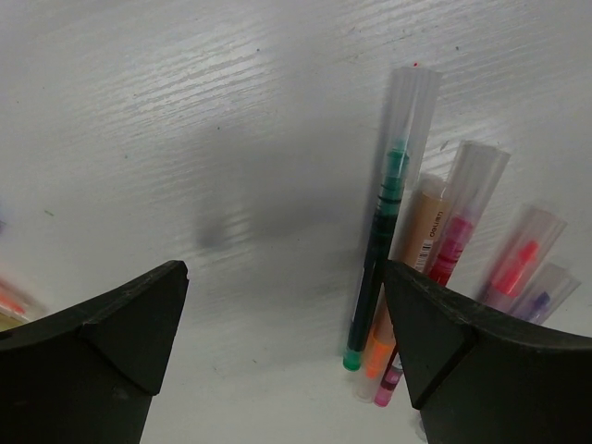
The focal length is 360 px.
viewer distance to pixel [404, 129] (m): 0.140
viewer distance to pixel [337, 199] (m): 0.153
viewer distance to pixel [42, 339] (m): 0.072
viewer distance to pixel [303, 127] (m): 0.141
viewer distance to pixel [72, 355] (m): 0.075
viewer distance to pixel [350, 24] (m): 0.126
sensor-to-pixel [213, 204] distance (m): 0.155
